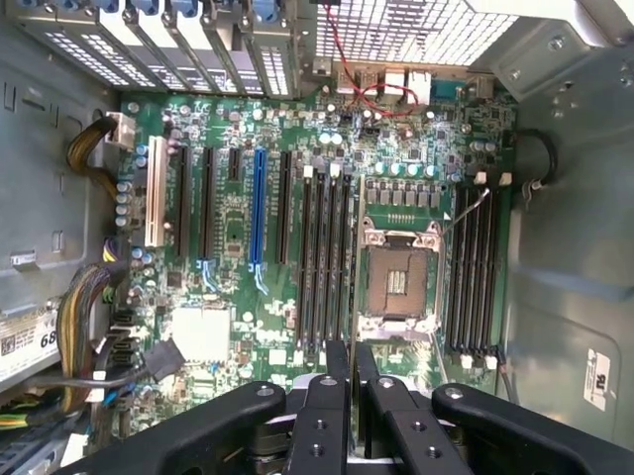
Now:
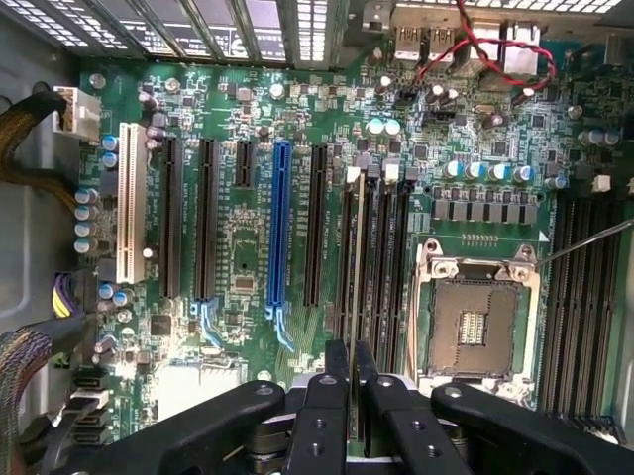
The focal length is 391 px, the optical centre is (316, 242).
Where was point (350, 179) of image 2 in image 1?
[306, 175]
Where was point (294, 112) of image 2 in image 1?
[269, 128]
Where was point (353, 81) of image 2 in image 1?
[310, 107]
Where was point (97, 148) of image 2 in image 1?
[132, 153]
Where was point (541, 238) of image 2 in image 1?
[445, 217]
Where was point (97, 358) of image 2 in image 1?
[130, 300]
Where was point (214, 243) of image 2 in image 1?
[213, 220]
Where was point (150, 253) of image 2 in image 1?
[168, 226]
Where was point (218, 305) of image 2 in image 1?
[215, 264]
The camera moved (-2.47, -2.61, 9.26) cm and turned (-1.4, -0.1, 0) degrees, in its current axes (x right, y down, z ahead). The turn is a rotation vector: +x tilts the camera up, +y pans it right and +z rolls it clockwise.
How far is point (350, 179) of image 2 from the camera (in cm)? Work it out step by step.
Same point in image 1: (306, 175)
Lens distortion: small
Without the rotation = (306, 175) rotated by (1.4, 0.1, 0) degrees = (307, 165)
Shift in x = 307 − 350 = -43 px
Pixels from centre = 307 − 316 = -9 px
Depth = (focal length × move right − pixels from centre × move ahead) ÷ shift = (391 × (-2.47) − (-9) × 9.26) ÷ (-43) = (-965.77 − (-83.34)) ÷ (-43) = -882.43 ÷ (-43) = 20.5 cm
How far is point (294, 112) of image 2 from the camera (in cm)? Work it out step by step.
Same point in image 1: (269, 128)
Lens distortion: small
Without the rotation = (269, 128) rotated by (1.4, 0.1, 0) degrees = (269, 118)
Shift in x = 269 − 294 = -25 px
Pixels from centre = 269 − 316 = -47 px
Depth = (focal length × move right − pixels from centre × move ahead) ÷ shift = (391 × (-2.47) − (-47) × 9.26) ÷ (-25) = (-965.77 − (-435.22)) ÷ (-25) = -530.55 ÷ (-25) = 21.2 cm
